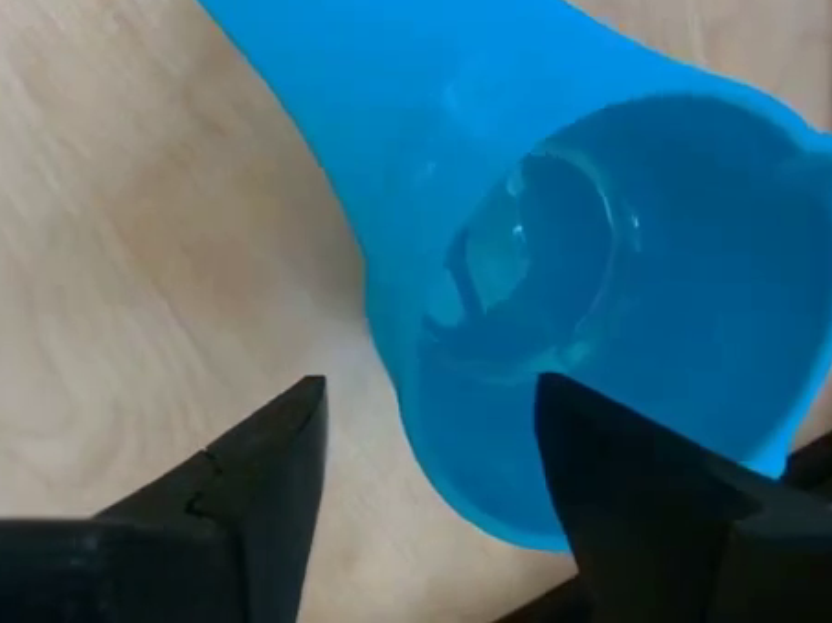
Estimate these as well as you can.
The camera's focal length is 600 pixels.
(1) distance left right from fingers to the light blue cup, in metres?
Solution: 0.043 m right
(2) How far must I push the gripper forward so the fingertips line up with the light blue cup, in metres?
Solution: 0.043 m
